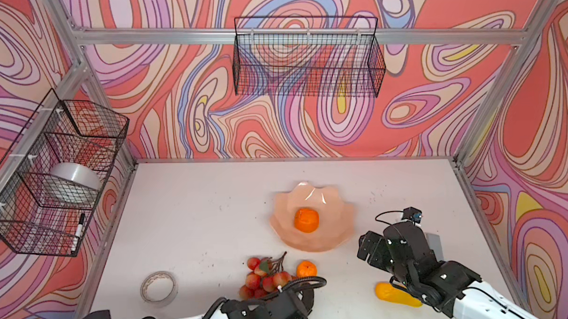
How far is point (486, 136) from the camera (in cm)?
114.7
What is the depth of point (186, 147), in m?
1.241
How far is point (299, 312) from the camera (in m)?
0.626
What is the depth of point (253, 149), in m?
1.241
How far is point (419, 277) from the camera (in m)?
0.605
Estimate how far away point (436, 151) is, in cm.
127.9
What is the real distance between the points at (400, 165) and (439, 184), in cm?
15.5
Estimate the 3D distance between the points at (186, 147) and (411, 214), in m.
0.825
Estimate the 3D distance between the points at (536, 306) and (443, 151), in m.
0.592
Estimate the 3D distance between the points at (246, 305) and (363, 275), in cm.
45.6
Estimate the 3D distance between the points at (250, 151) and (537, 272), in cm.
93.1
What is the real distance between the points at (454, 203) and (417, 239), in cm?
61.4
